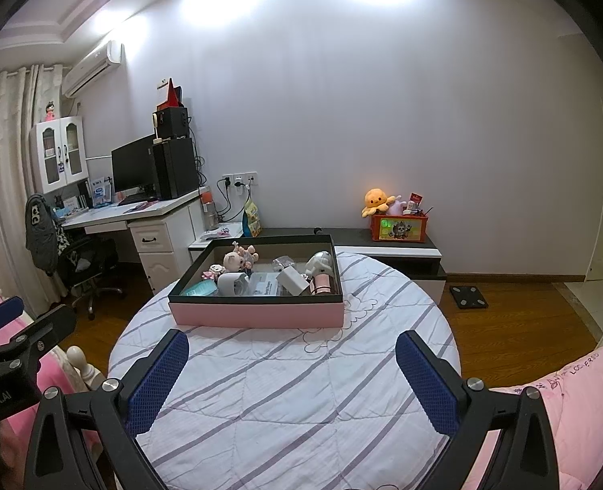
1. what depth is point x=297, y=219 at
I need it in centimeters. Just the number.
165
2. what depth is point x=108, y=248 at
I need it in centimeters. Just the number.
161
3. what depth is point x=260, y=205 at
I need it in centimeters. Just the number.
165
4. what depth is point x=441, y=78 at
I need it in centimeters. Just the number.
112
5. what depth is point x=409, y=319 at
I need it in centimeters. Just the number.
36
